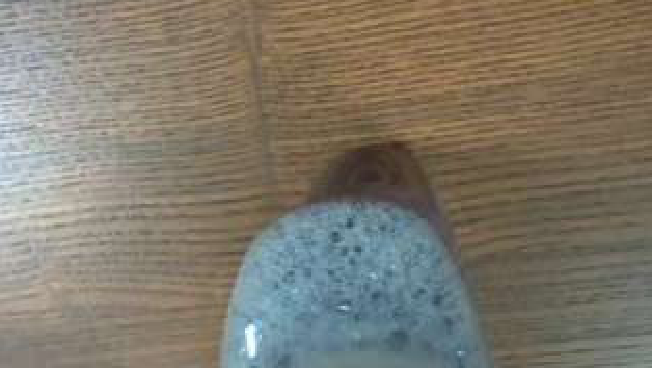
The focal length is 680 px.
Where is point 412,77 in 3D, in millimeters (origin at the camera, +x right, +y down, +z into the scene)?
(26, -32, 199)

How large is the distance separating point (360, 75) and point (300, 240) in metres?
0.098

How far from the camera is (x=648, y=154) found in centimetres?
19.4

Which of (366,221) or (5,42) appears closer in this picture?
(366,221)

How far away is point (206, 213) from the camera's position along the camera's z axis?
0.213m

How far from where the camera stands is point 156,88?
20.9 cm

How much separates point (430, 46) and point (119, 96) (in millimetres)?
96

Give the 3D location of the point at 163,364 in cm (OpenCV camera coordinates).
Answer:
(-5.1, 5.7, 22.2)

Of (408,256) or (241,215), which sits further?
(241,215)

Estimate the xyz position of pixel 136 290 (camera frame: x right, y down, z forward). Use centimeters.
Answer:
(-5.9, 3.3, 21.9)

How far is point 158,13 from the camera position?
0.673 ft

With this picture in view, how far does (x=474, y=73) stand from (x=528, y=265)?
6.1 centimetres

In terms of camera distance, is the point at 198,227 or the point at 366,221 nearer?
the point at 366,221

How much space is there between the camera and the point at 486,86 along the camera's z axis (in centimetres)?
19.7

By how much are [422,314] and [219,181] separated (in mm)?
116

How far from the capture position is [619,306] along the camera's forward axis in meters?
0.202

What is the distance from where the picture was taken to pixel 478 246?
0.205 metres

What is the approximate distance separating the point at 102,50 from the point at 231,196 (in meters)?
0.059

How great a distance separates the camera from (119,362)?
224 mm

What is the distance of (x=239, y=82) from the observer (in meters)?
0.205

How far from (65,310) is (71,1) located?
0.317 ft
